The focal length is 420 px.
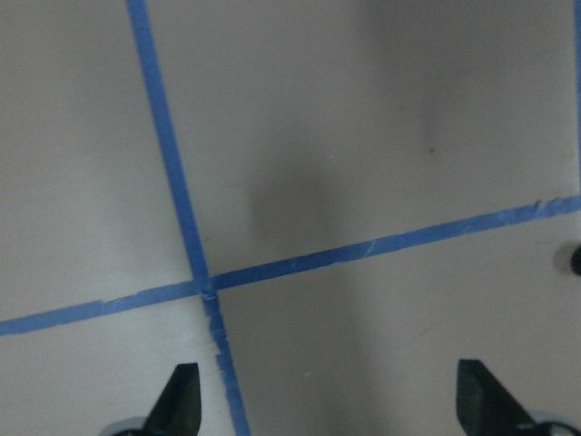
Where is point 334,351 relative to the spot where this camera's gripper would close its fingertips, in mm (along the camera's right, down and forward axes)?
(14, 25, 103)

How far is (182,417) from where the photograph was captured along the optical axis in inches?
4.91

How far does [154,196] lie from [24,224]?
7.8 cm

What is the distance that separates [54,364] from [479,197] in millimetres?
278

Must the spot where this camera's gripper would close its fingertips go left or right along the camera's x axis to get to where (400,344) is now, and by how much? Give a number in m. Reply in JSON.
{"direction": "right", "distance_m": 0.055}

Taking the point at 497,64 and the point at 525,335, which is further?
the point at 525,335

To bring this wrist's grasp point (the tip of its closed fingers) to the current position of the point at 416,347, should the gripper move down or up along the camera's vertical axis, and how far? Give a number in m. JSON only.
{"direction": "down", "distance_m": 0.023}

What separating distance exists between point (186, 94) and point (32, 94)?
8.5 cm

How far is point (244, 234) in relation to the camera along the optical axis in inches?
9.84

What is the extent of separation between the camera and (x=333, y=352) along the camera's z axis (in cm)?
26.3

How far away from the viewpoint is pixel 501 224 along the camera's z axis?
25.4 cm

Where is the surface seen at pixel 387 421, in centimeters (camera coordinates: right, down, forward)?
(6.1, 13.1, 27.2)

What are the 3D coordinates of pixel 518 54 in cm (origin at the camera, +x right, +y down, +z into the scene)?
(12.9, -9.4, 23.9)

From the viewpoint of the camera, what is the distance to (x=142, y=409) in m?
0.265

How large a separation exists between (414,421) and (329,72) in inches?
8.85

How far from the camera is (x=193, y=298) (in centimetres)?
25.5

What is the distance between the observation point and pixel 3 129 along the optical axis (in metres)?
0.236

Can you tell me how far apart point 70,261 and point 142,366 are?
78mm

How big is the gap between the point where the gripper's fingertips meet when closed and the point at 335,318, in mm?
101

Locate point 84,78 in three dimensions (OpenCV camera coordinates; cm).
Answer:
(-11.5, -7.8, 23.3)

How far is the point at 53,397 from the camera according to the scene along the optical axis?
26.1 cm

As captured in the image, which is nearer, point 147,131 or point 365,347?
point 147,131

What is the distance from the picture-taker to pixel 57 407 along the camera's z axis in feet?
0.861

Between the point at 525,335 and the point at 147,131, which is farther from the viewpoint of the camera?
the point at 525,335

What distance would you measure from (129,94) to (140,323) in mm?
135
